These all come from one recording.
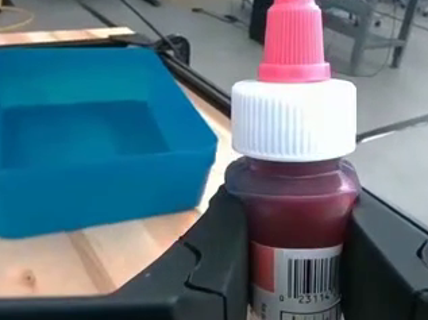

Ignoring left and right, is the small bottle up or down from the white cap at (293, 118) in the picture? down
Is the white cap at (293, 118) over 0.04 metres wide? no
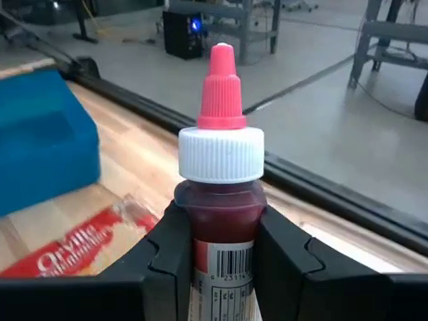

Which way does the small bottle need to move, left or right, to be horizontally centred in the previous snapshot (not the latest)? left
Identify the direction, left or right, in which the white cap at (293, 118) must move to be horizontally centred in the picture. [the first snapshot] left
